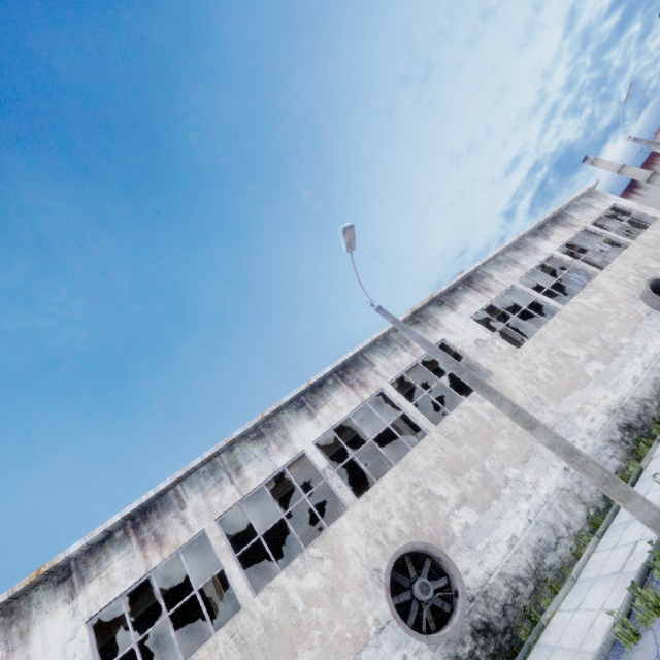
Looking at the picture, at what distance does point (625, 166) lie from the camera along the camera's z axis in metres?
60.3

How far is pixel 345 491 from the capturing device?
37.6 ft

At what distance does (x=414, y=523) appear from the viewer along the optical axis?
1071 cm

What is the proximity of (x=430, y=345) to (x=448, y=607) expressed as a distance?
7.58 meters

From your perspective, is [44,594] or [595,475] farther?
[44,594]

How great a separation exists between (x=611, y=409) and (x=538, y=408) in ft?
8.90

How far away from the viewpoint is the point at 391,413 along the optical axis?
53.7ft

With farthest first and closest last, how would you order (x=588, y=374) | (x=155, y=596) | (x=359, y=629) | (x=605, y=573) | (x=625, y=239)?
(x=625, y=239) > (x=588, y=374) > (x=155, y=596) > (x=359, y=629) > (x=605, y=573)

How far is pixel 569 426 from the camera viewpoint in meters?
12.5

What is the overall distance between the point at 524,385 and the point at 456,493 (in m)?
5.63

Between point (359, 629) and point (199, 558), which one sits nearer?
point (359, 629)

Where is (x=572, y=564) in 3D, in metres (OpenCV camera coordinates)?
(7.23, 6.98, 9.82)

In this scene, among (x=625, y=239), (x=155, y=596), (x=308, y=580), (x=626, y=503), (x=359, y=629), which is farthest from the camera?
(x=625, y=239)

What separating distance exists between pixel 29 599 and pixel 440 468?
13492mm

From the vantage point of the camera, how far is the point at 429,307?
16.9m

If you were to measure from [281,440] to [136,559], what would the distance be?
5.66 metres

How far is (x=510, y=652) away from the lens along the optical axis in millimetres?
8688

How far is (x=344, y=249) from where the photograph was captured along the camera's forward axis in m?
10.4

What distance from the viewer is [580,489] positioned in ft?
36.5

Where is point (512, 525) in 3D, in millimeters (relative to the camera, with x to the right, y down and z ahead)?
(5817, 6246, 10547)

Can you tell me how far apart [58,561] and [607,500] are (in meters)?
17.6

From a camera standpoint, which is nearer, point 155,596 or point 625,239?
point 155,596

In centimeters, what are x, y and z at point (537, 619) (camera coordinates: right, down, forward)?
(549, 764, 872)
